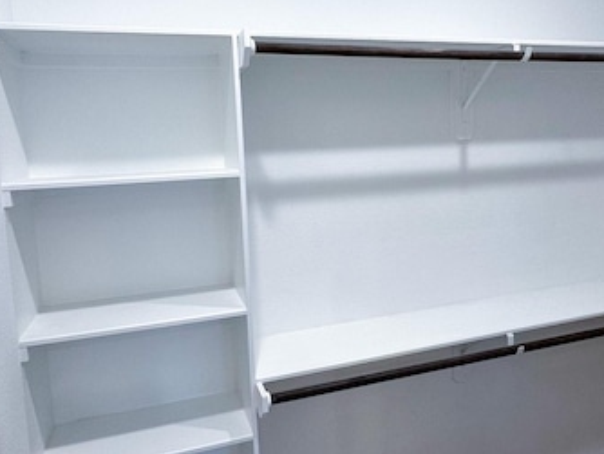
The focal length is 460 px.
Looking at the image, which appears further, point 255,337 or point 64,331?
point 255,337

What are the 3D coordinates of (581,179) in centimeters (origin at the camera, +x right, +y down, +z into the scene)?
(117, -21, 196)

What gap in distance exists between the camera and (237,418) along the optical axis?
1.42 m

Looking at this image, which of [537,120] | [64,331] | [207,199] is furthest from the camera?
[537,120]

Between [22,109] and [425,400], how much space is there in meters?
1.74

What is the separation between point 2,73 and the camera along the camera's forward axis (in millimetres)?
1130

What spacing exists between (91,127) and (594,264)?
2.06 metres

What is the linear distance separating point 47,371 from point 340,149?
1151 millimetres

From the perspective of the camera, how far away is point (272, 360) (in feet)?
4.74

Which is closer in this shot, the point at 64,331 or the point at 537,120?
the point at 64,331

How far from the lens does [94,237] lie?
138cm

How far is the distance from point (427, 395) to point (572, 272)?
2.67ft

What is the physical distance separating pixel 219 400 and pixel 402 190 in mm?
953

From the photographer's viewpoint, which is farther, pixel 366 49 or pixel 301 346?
pixel 301 346

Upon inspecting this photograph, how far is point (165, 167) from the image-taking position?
141 centimetres

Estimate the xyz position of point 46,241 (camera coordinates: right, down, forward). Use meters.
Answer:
(-0.75, 0.04, 1.35)

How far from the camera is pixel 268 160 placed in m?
1.53

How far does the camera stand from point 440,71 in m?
1.67

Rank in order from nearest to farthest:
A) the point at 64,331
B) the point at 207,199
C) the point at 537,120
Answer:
the point at 64,331, the point at 207,199, the point at 537,120

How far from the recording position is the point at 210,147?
145 centimetres

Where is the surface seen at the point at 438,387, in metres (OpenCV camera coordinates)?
(0.54, 0.63, 1.89)

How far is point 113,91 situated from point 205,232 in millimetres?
505

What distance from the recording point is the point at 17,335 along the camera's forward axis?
1139 mm
